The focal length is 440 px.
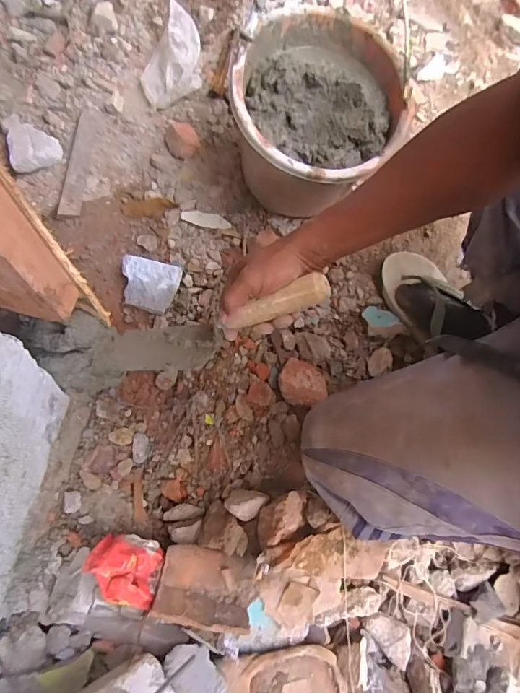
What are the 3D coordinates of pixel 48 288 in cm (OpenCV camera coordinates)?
(-22.3, -6.1, 46.0)

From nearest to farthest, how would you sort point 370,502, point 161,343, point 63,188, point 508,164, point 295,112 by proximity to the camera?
point 508,164, point 370,502, point 161,343, point 295,112, point 63,188

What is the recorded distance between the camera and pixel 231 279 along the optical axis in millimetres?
461

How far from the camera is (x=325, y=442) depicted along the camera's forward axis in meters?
0.516

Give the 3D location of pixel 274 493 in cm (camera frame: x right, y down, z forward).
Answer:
(2.1, 20.6, 61.0)

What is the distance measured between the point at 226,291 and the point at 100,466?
312 millimetres

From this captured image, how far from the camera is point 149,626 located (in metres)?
0.533

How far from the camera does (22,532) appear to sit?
530mm

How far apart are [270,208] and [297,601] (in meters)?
0.576

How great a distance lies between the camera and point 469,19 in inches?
36.31

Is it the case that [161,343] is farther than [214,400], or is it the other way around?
[214,400]

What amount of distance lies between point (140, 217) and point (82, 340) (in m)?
0.249

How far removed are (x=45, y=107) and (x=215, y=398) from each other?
2.032 feet

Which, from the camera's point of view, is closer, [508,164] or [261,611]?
[508,164]

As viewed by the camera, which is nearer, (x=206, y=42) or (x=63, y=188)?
(x=63, y=188)

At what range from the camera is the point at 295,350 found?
66.5 cm

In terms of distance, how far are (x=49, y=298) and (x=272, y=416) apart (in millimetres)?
332

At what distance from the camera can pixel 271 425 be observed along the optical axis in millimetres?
636

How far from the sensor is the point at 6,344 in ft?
1.426

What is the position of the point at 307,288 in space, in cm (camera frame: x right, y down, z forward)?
(4.8, -5.9, 44.2)

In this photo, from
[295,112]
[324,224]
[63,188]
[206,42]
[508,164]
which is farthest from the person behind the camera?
[206,42]

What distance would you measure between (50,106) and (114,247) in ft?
1.038

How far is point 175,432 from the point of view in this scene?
0.635 metres
